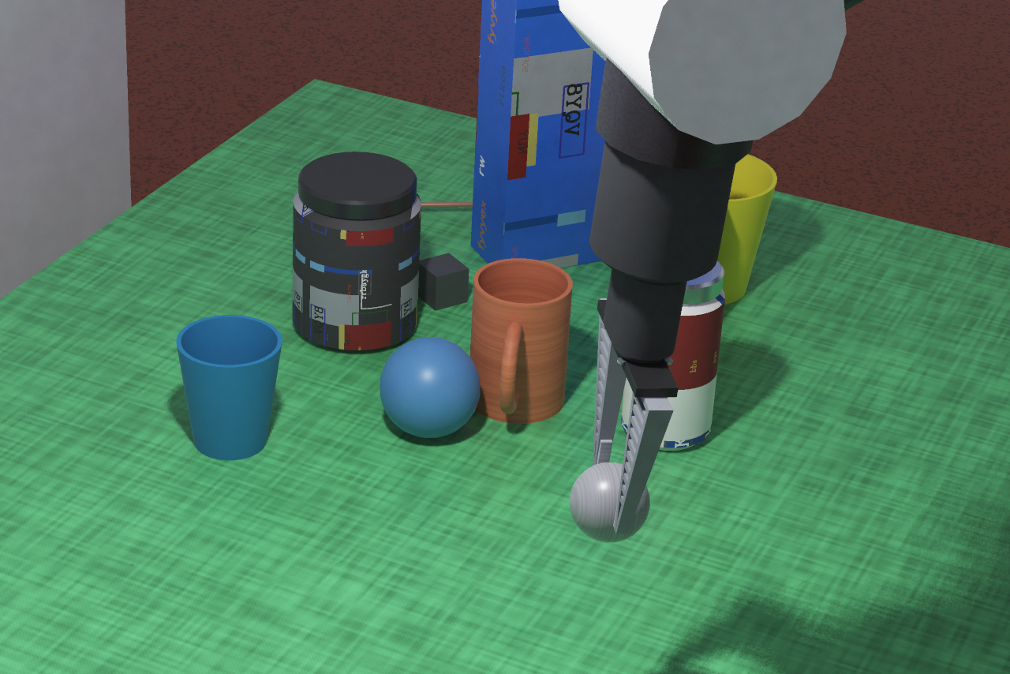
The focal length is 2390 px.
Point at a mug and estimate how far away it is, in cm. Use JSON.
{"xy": [521, 338], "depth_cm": 157.8}
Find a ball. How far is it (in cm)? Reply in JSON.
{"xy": [602, 503], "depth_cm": 125.3}
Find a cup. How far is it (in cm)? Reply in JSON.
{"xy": [230, 383], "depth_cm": 151.6}
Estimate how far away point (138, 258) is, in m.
1.789
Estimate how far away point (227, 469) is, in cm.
154.4
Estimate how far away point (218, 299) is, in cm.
174.0
